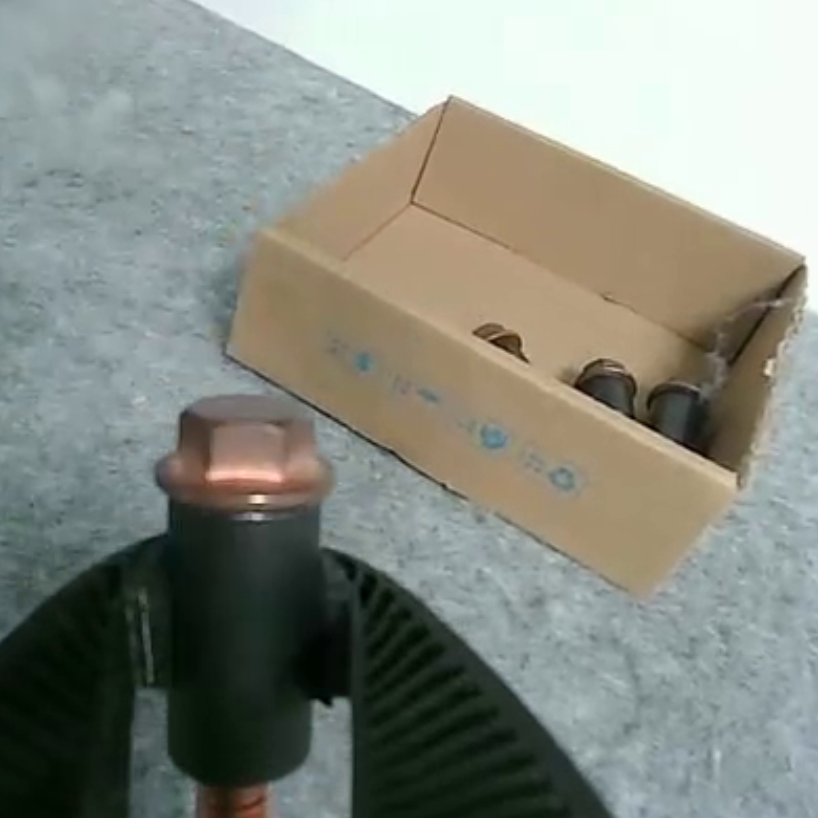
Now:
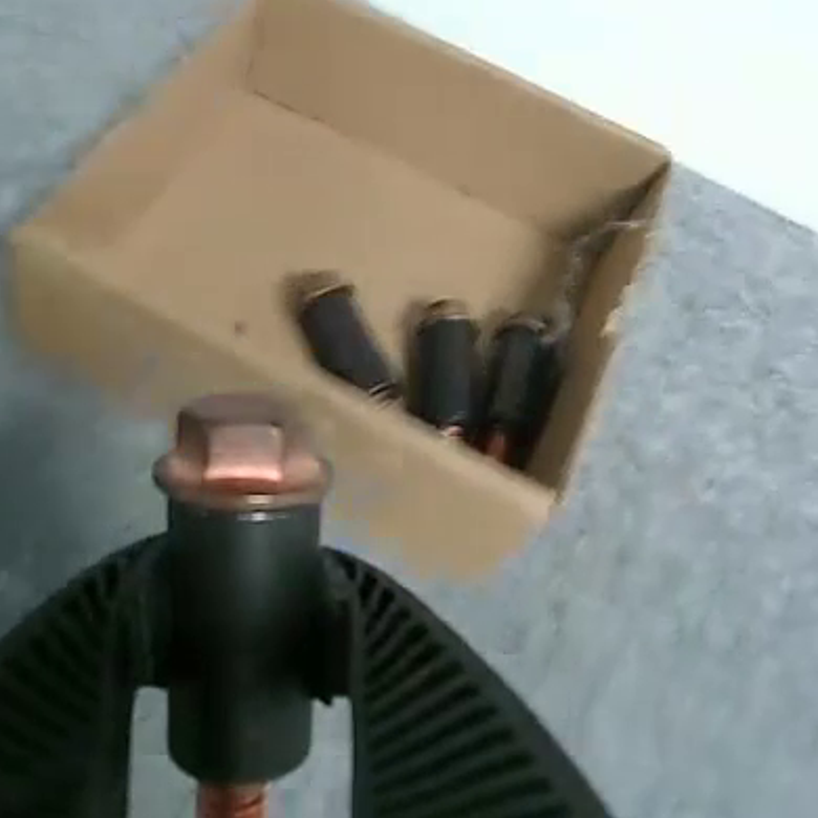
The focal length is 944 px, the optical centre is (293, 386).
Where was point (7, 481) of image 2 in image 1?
hidden
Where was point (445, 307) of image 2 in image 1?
[604, 363]
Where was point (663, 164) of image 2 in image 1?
[799, 267]
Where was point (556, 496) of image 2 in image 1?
[738, 478]
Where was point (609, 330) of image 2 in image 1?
[767, 373]
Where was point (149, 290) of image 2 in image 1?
[368, 282]
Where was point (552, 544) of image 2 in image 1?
[717, 577]
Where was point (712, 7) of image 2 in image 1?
out of view
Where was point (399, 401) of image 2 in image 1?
hidden
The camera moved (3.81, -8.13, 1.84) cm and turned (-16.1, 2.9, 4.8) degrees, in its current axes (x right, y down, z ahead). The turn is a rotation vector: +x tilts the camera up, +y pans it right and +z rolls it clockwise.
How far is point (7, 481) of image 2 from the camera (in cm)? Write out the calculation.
Same point in image 1: hidden, so can't triangulate
Depth by eye ≈ 25.5 cm
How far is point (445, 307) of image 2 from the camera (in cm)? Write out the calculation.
Same point in image 1: (604, 363)
Lens distortion: small
With the camera's turn undone = (604, 363) rotated by (16.1, -2.9, -4.8) degrees = (552, 66)
Shift in y = 66 - 307 = -241 px
Pixels from centre = 66 - 386 = -320 px
Depth = (focal length * move down - pixels from centre * move ahead) / shift = (944 * (-8.13) - (-320) * 1.84) / (-241) = (-7674.72 - (-588.8)) / (-241) = -7085.92 / (-241) = 29.4 cm
